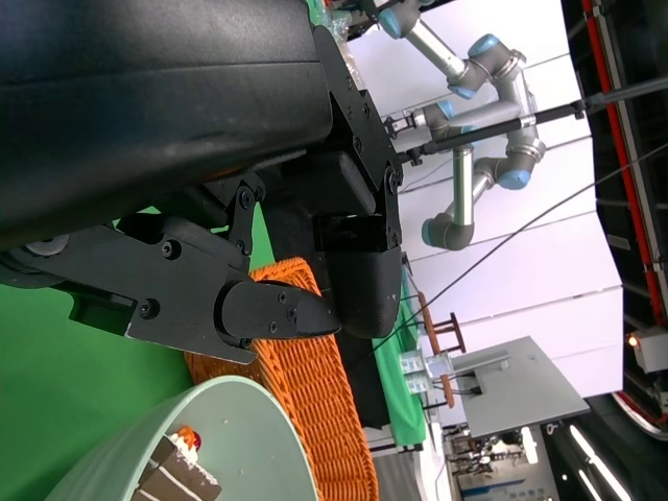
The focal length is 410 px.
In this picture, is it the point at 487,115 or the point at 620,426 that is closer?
the point at 487,115

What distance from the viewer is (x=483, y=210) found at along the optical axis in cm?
194.1

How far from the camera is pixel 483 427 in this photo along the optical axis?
1255 millimetres

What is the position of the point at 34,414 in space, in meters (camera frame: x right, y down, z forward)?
(-0.158, 0.084, 0.209)

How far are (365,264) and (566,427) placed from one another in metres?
5.47

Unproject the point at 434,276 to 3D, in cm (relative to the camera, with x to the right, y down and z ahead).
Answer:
(49.1, 12.5, 213.6)

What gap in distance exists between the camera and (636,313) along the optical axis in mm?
4082

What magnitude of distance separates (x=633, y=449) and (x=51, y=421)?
598.0 cm

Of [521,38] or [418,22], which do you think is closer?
[418,22]

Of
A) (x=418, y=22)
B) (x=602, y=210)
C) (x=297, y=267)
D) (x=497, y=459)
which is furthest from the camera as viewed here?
(x=497, y=459)

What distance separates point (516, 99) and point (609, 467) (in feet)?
16.06

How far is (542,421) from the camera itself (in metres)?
1.20

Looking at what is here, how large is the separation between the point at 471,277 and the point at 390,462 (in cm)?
120.7

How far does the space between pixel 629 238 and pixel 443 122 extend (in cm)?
336.2

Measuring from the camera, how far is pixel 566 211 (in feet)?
6.21

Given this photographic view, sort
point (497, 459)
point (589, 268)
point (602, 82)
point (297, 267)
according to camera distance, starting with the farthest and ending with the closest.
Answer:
point (497, 459), point (602, 82), point (589, 268), point (297, 267)

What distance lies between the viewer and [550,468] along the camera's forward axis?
15.217 feet

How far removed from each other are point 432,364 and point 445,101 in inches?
35.53

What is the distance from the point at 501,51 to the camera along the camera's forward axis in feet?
5.05

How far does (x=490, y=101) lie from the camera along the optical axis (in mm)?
1663

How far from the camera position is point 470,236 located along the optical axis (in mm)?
1518

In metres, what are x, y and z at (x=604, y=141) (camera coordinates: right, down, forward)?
(2.257, -0.943, 3.460)

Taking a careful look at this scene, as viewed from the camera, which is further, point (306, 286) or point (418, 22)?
point (418, 22)
